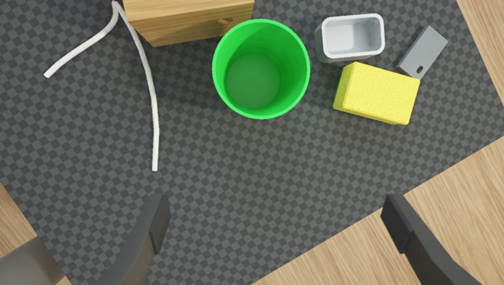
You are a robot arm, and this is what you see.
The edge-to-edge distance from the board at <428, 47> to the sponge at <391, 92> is 13 mm.
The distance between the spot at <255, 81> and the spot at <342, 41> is 123 mm.
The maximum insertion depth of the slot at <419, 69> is 7 mm.
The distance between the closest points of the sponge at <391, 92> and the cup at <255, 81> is 65 mm.
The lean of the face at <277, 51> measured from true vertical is 9 deg.
